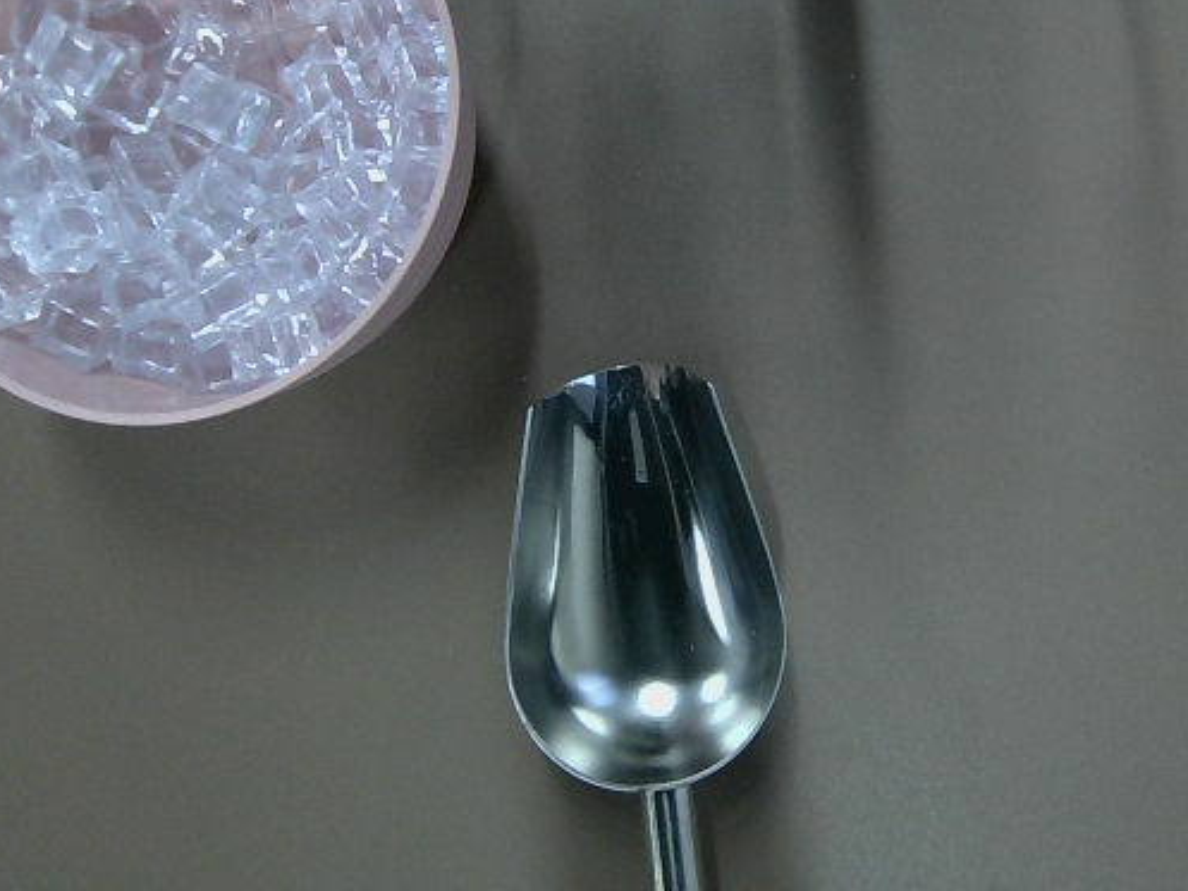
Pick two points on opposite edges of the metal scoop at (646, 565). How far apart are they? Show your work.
Actual span ≈ 15.8 cm
Opposite edges: (646, 366), (646, 820)
Apparent span = 820 − 366 = 454 px
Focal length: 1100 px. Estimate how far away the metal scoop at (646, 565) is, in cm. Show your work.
Depth = focal length × actual span / apparent span = 1100 × 15.8 / 454 = 38.3 cm
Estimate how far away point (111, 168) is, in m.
0.386
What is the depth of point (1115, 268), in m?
0.412
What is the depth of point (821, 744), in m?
0.407
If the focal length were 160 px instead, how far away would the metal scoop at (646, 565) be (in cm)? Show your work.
Depth = focal length × actual span / apparent span = 160 × 15.8 / 454 = 5.6 cm
